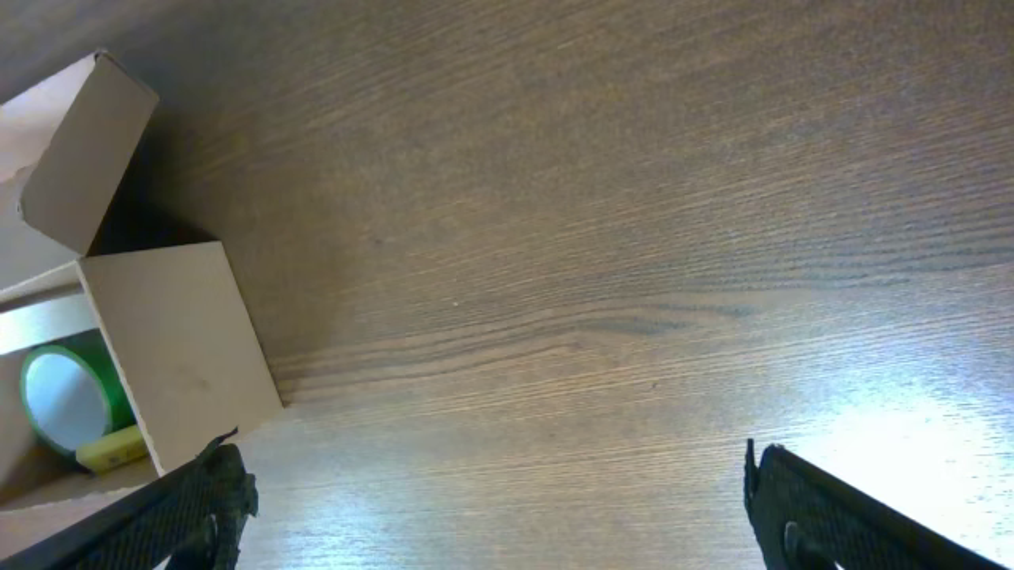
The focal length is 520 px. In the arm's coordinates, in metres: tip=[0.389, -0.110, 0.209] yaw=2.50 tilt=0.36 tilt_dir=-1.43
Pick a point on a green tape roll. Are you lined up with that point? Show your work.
Green tape roll: pixel (75, 402)
Spot straight below the gripper: (599, 280)
Error right in the picture ≈ -0.366 m
Error up in the picture ≈ -0.103 m
Picture right, in the arm's axes = (cos(yaw), sin(yaw)) = (cos(2.50), sin(2.50)) = (-0.801, 0.598)
Picture up, in the arm's axes = (-sin(yaw), cos(yaw)) = (-0.598, -0.801)
Move = error right * picture right + error up * picture up = -0.366 * (-0.801, 0.598) + (-0.103) * (-0.598, -0.801) = (0.355, -0.136) m
Goal = tip + move = (0.389, -0.110) + (0.355, -0.136) = (0.744, -0.246) m
Distance to move = sqrt(0.355^2 + (-0.136)^2) = 0.380 m
Lined up (within 0.02 m)? 0.380 >= 0.02, so no
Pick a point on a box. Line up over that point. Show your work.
Box: pixel (156, 295)
Spot straight below the gripper: (599, 280)
Error right in the picture ≈ -0.261 m
Error up in the picture ≈ -0.013 m
Picture right, in the arm's axes = (cos(yaw), sin(yaw)) = (cos(2.50), sin(2.50)) = (-0.801, 0.598)
Picture up, in the arm's axes = (-sin(yaw), cos(yaw)) = (-0.598, -0.801)
Move = error right * picture right + error up * picture up = -0.261 * (-0.801, 0.598) + (-0.013) * (-0.598, -0.801) = (0.217, -0.146) m
Goal = tip + move = (0.389, -0.110) + (0.217, -0.146) = (0.606, -0.256) m
Distance to move = sqrt(0.217^2 + (-0.146)^2) = 0.262 m
Lined up to begin with (within 0.02 m)? 0.262 >= 0.02, so no
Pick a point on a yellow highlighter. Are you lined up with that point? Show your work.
Yellow highlighter: pixel (121, 448)
Spot straight below the gripper: (599, 280)
Error right in the picture ≈ -0.322 m
Error up in the picture ≈ -0.129 m
Picture right, in the arm's axes = (cos(yaw), sin(yaw)) = (cos(2.50), sin(2.50)) = (-0.801, 0.598)
Picture up, in the arm's axes = (-sin(yaw), cos(yaw)) = (-0.598, -0.801)
Move = error right * picture right + error up * picture up = -0.322 * (-0.801, 0.598) + (-0.129) * (-0.598, -0.801) = (0.335, -0.089) m
Goal = tip + move = (0.389, -0.110) + (0.335, -0.089) = (0.724, -0.199) m
Distance to move = sqrt(0.335^2 + (-0.089)^2) = 0.347 m
Lined up (within 0.02 m)? 0.347 >= 0.02, so no
